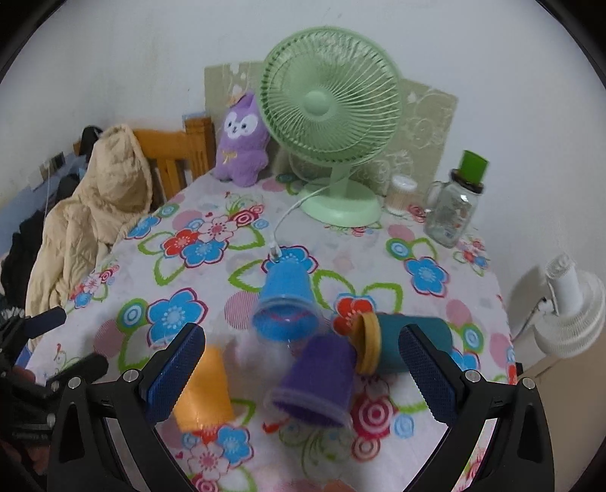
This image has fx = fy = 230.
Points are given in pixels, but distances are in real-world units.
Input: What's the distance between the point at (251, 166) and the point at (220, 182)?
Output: 9.7 centimetres
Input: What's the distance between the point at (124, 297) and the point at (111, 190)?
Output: 44.3 centimetres
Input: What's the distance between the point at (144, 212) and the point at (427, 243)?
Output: 84.0 centimetres
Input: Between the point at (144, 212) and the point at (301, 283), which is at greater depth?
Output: The point at (144, 212)
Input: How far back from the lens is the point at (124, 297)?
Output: 26.6 centimetres
